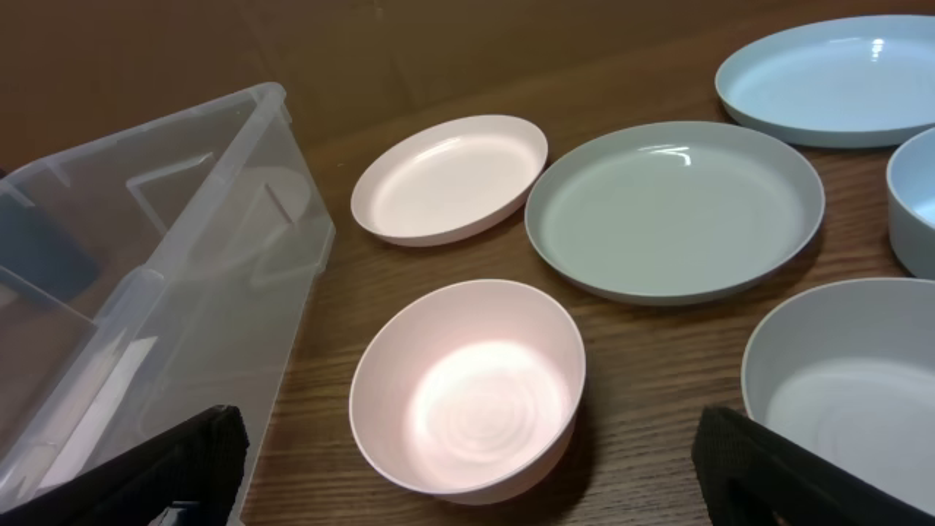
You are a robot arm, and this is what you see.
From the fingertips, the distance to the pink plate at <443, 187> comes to 37 centimeters.
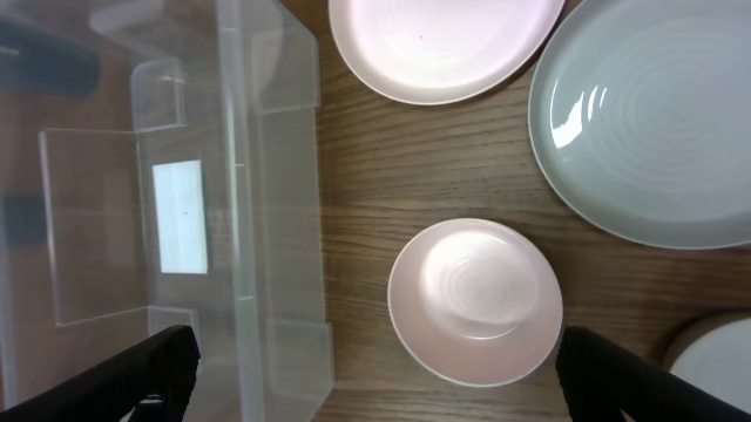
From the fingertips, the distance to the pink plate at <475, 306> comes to 23 centimeters.
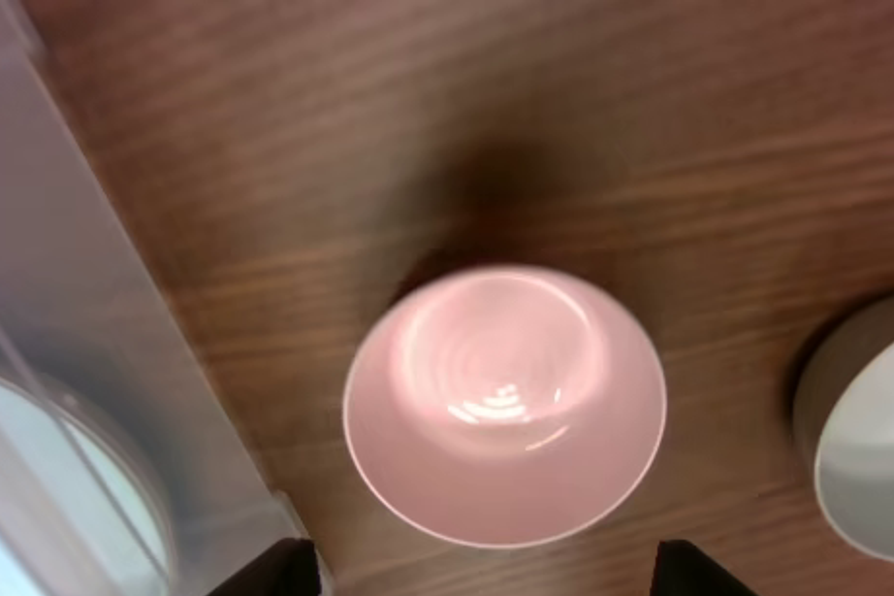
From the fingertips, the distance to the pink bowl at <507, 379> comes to 18 centimeters.
